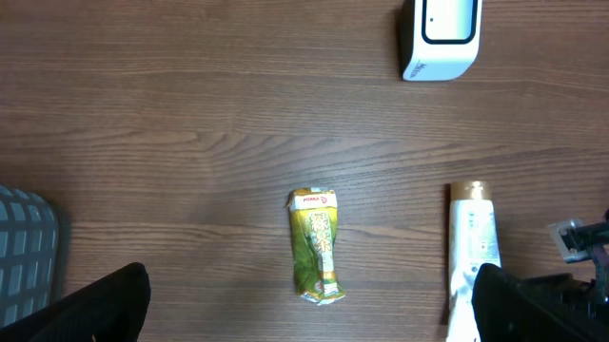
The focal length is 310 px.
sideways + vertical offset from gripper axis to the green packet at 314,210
You'd move 0.010 m right and 0.132 m down.

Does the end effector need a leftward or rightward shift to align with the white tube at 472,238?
The answer is right.

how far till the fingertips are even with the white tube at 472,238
That'd be 0.237 m.

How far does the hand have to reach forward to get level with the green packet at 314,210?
About 0.241 m along the axis.

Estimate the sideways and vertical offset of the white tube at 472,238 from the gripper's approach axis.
Go 0.207 m right and 0.171 m down.

